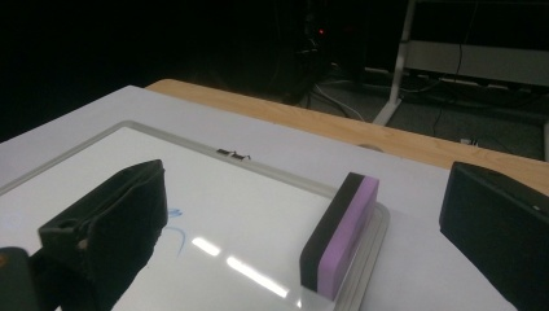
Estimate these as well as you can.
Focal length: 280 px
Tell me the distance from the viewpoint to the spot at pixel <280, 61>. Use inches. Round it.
63 inches
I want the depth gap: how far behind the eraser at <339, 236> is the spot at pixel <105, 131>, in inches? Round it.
10 inches
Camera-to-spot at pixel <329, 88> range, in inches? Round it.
72 inches
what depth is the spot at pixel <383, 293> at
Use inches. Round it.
9 inches
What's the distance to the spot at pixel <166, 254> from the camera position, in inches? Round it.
11 inches
